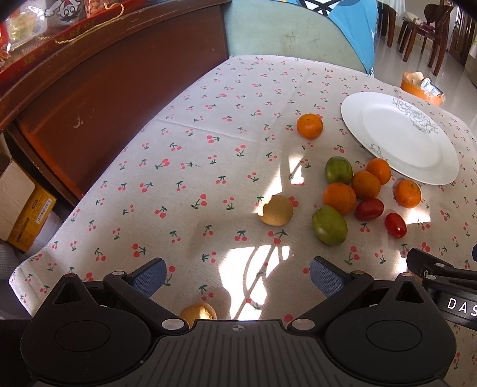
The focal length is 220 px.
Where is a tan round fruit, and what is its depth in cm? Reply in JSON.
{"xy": [276, 210], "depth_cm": 18.4}
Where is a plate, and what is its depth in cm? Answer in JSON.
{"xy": [399, 137], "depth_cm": 24.6}
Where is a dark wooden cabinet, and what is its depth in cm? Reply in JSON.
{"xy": [104, 77], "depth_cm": 21.2}
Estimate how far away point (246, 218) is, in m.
0.205
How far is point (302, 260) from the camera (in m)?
0.179
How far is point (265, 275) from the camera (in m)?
0.175
